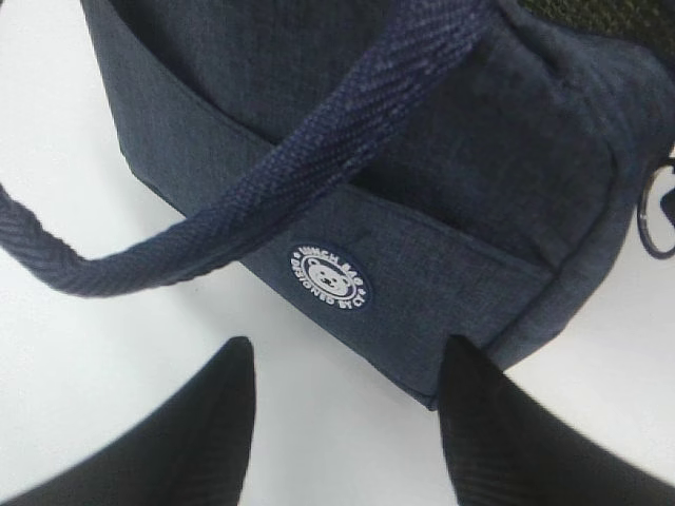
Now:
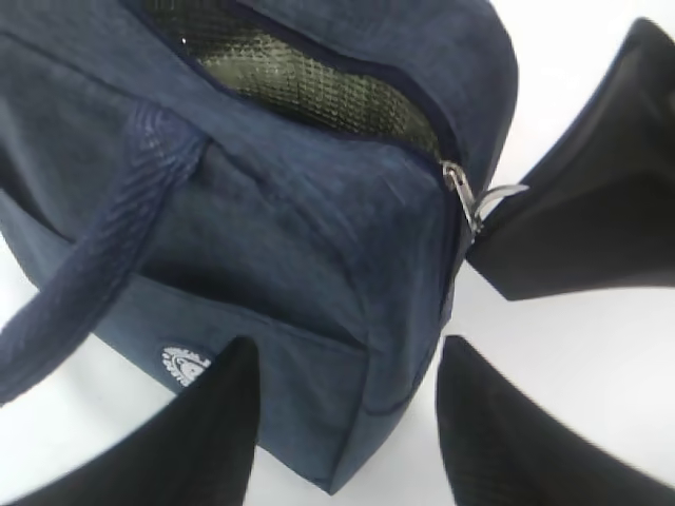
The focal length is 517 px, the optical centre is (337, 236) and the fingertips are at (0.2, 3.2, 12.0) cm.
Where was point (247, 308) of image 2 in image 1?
[423, 213]
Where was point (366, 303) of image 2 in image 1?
[605, 220]
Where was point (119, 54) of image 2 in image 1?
out of view
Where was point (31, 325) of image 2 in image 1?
[240, 209]
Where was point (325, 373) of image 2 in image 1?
[491, 292]
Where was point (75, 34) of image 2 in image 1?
out of view
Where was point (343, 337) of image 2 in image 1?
[529, 257]
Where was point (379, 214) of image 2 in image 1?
[648, 122]
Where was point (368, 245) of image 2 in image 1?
[639, 155]
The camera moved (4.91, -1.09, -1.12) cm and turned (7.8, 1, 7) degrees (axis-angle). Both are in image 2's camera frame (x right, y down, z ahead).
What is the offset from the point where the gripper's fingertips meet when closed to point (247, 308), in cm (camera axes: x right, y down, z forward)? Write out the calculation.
Match in image 1: (423, 213)
Lens distortion: small
Without the rotation = (423, 213) rotated by (-7.8, -1, -7) degrees = (415, 274)
Shift in x = 415 - 247 = 168 px
Pixels from centre = 415 - 337 = 78 px
Depth = (focal length · move right - pixels from centre · move ahead) / shift = (517 · 4.91 - 78 · (-1.12)) / 168 = (2538.47 - (-87.36)) / 168 = 2625.83 / 168 = 15.6 cm
Right of the camera = (x - centre x) · depth / focal length = (247 - 337) · 15.6 / 517 = -2.7 cm
Down from the camera = (y - centre y) · depth / focal length = (308 - 236) · 15.6 / 517 = 2.2 cm
Offset = (right, down, depth) - fingertips = (-2.7, 2.2, 15.6) - (0.2, 3.2, 12.0) = (-2.9, -1.0, 3.6) cm
Would closing now pinch that exact spot? no
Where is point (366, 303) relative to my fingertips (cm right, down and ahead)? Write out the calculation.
Match in image 1: (605, 220)
Lens distortion: small
Without the rotation = (605, 220) rotated by (-7.8, -1, -7) degrees = (594, 258)
Shift in x = 594 - 366 = 228 px
Pixels from centre = 594 - 337 = 257 px
Depth = (focal length · move right - pixels from centre · move ahead) / shift = (517 · 4.91 - 257 · (-1.12)) / 228 = (2538.47 - (-287.84)) / 228 = 2826.31 / 228 = 12.4 cm
Right of the camera = (x - centre x) · depth / focal length = (366 - 337) · 12.4 / 517 = 0.7 cm
Down from the camera = (y - centre y) · depth / focal length = (303 - 236) · 12.4 / 517 = 1.6 cm
Offset = (right, down, depth) - fingertips = (0.7, 1.6, 12.4) - (0.2, 3.2, 12.0) = (0.5, -1.6, 0.4) cm
Would closing now pinch that exact spot? maybe
